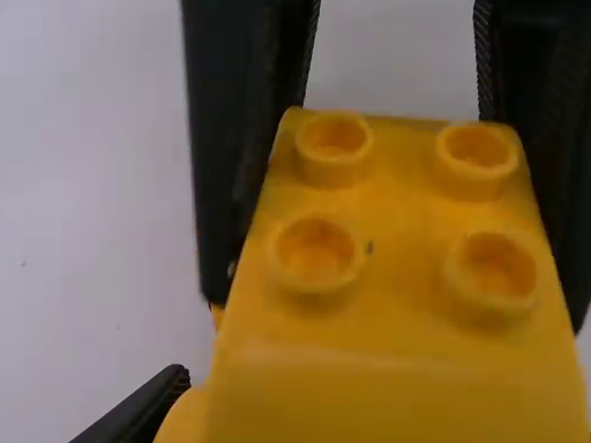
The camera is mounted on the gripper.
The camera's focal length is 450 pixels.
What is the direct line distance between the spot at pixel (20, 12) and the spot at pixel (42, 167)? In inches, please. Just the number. 4.5
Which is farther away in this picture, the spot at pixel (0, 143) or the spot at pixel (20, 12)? spot at pixel (20, 12)
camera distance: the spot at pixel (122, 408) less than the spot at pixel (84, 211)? Yes.
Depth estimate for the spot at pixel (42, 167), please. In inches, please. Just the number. 6.1
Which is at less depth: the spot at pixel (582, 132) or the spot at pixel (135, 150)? spot at pixel (582, 132)
